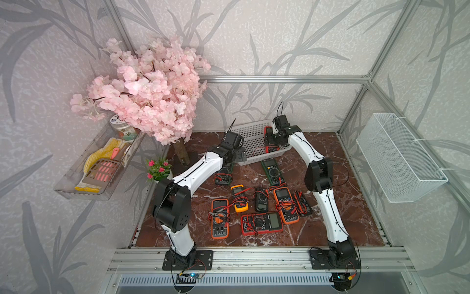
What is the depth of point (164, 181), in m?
0.49
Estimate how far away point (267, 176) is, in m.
1.00
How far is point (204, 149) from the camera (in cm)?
114.3
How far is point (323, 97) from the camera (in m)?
1.07
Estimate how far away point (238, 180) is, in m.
1.00
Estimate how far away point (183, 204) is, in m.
0.47
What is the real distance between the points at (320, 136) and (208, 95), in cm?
77.2
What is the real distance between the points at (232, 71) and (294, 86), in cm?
35.5
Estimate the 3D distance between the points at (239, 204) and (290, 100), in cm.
67.6
